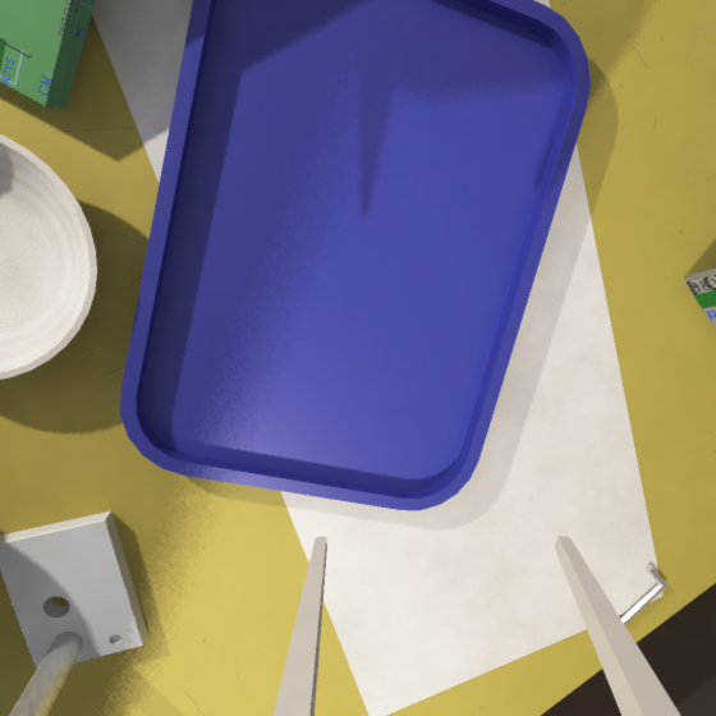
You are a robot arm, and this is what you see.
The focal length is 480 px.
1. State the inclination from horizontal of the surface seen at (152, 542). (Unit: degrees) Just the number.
0
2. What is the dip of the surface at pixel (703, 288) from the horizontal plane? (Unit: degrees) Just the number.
64
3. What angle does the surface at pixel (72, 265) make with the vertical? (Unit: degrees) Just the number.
53
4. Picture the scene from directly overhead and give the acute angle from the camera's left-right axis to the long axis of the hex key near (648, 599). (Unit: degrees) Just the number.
43
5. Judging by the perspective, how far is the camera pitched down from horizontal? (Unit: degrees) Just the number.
76
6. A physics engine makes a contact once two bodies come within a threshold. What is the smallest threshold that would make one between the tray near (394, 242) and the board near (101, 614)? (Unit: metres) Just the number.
0.04
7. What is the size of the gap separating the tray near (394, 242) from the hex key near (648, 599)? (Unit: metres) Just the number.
0.16
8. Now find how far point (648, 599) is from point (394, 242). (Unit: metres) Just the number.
0.30
